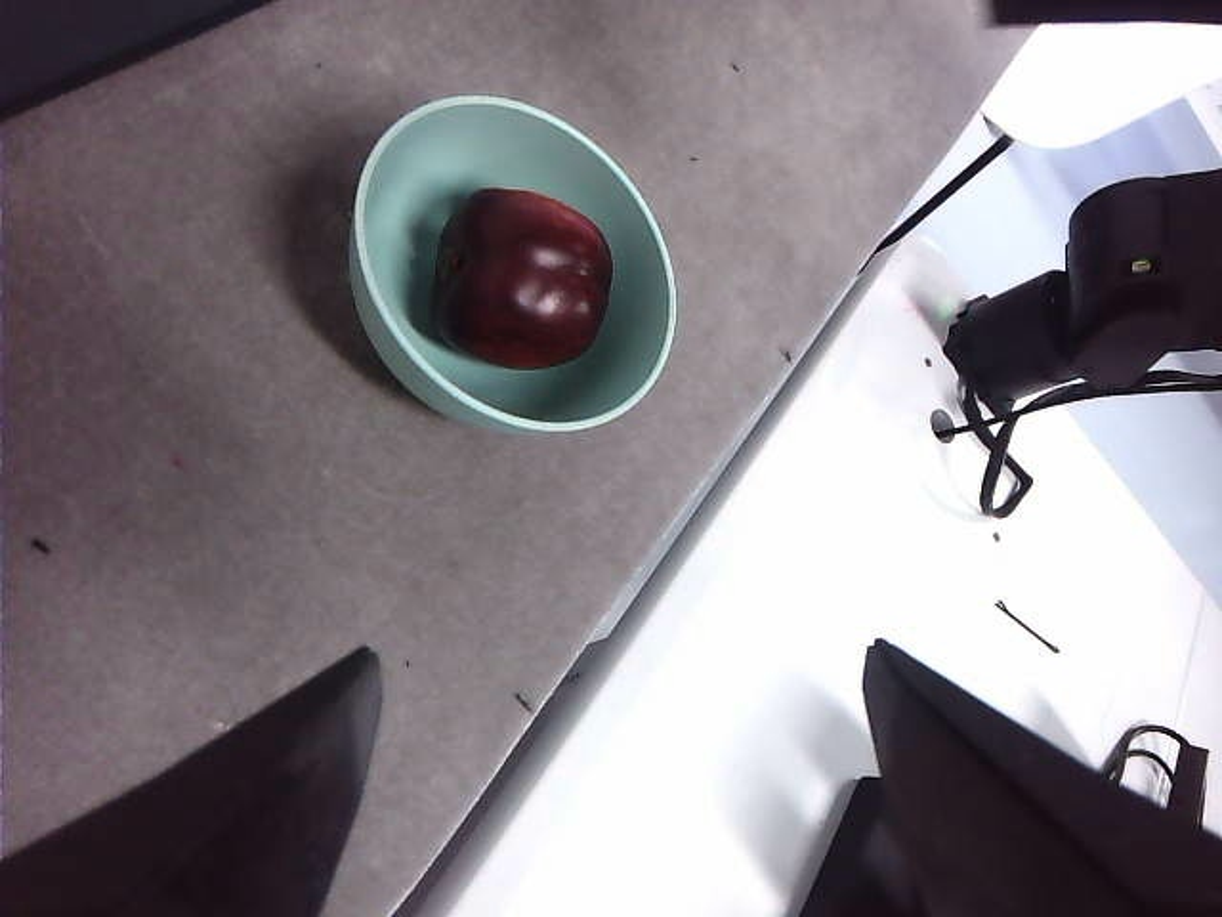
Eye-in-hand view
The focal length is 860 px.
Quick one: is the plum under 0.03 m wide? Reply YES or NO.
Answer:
NO
